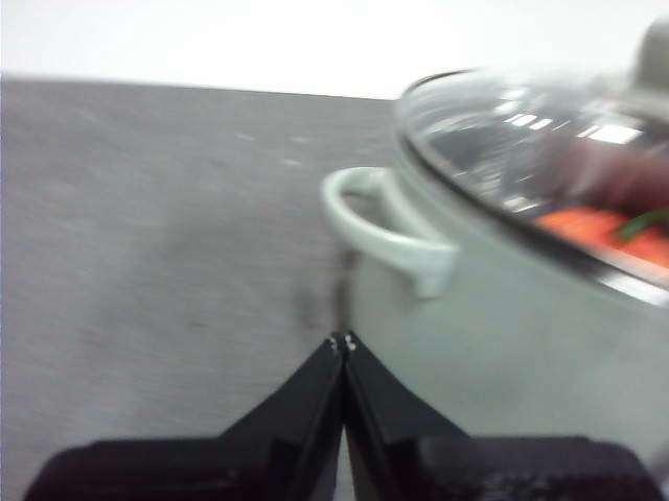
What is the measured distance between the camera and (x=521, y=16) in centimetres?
72.5

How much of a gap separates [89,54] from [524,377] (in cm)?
71.3

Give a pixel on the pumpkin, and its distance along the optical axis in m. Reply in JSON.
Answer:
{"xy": [612, 227], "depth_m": 0.311}

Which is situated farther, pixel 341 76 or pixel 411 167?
pixel 341 76

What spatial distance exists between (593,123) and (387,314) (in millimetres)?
205

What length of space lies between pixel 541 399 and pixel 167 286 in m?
0.242

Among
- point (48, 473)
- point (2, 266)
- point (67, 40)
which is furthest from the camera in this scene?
point (67, 40)

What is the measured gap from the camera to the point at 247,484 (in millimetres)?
52

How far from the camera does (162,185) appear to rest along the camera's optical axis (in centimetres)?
44.0

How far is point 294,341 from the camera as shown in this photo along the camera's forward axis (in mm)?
297

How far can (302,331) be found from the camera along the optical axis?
1.001 ft

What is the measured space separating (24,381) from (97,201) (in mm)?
193

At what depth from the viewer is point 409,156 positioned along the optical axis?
0.686 feet

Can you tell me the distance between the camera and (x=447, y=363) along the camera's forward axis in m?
0.205

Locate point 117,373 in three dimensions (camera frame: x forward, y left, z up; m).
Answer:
(0.260, 0.122, -0.067)

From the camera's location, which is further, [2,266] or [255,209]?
[255,209]

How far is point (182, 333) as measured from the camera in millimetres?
290

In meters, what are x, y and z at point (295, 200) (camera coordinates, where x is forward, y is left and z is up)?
(0.450, 0.045, 0.048)
